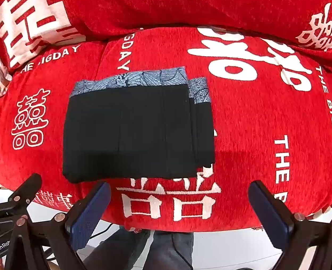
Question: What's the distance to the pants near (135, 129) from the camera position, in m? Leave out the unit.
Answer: 0.261

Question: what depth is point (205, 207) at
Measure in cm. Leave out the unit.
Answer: 29.4

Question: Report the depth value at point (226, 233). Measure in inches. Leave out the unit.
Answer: 29.2

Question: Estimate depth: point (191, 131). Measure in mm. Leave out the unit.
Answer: 261

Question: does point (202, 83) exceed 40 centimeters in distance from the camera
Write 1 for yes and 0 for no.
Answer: 0

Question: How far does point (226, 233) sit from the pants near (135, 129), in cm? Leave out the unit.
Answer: 81.6

